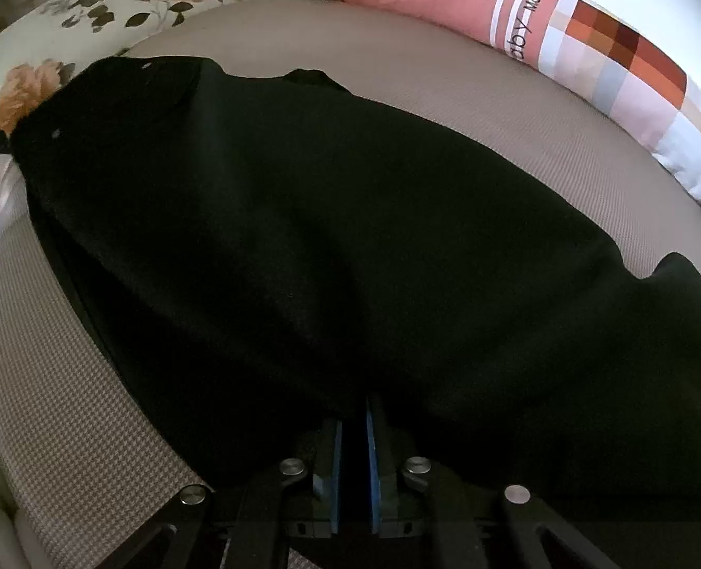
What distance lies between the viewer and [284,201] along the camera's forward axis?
16.3 centimetres

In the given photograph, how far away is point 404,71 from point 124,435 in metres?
0.367

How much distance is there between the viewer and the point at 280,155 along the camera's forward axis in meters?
0.181

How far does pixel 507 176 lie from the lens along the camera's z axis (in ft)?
0.566

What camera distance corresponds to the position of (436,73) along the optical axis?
0.901ft

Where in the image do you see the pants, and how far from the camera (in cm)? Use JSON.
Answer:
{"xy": [356, 257], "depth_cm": 14.8}

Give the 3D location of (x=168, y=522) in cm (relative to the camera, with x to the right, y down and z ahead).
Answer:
(-4.1, 5.2, 4.8)

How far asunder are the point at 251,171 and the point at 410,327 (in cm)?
12.4

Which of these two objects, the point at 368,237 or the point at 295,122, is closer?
the point at 368,237

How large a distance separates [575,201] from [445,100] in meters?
0.142

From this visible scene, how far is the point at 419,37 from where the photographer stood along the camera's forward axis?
0.328 metres

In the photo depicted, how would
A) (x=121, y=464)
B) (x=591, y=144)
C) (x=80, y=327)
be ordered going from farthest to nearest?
(x=591, y=144) > (x=80, y=327) > (x=121, y=464)

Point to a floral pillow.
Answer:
[94,12]

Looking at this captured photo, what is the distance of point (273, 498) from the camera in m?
0.062

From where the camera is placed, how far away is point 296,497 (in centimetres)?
6.7

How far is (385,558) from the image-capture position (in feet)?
0.316

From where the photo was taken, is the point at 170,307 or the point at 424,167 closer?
the point at 170,307

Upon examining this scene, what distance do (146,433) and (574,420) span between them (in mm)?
200

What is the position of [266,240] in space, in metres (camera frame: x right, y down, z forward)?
(-0.040, -0.022, 0.151)
